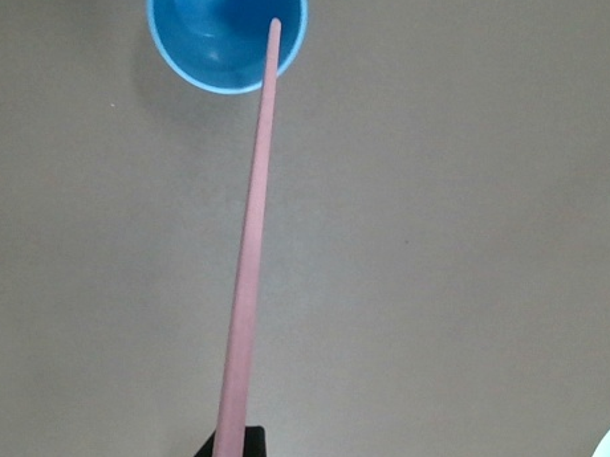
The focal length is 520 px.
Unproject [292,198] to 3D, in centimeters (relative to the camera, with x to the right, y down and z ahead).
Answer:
(-1.1, -2.4, 42.1)

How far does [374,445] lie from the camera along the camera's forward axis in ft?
1.959

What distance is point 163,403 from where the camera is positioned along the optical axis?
0.493 meters

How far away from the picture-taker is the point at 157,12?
0.259 meters

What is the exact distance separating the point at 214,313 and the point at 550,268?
0.336m

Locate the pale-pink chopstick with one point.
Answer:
(247, 274)

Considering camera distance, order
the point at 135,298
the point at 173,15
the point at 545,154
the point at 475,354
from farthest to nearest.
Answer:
the point at 475,354, the point at 545,154, the point at 135,298, the point at 173,15

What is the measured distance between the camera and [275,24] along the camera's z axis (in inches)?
10.30

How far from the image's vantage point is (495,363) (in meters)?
0.575

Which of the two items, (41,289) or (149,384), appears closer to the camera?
(41,289)

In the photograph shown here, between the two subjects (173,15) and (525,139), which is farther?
(525,139)

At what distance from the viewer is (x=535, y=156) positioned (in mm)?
459

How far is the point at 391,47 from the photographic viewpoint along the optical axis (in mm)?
385

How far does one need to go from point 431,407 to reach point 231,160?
0.379m

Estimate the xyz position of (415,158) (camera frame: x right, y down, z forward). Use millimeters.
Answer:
(90, -57, 432)

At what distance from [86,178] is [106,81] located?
0.240 ft

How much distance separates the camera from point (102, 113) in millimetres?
357

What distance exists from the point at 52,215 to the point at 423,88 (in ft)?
0.983
